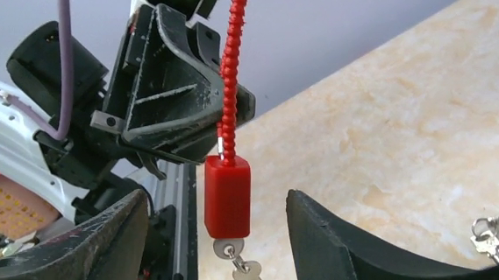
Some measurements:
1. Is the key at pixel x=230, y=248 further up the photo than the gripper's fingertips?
no
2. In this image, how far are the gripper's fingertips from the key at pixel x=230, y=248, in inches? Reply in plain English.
approx 1.0 in
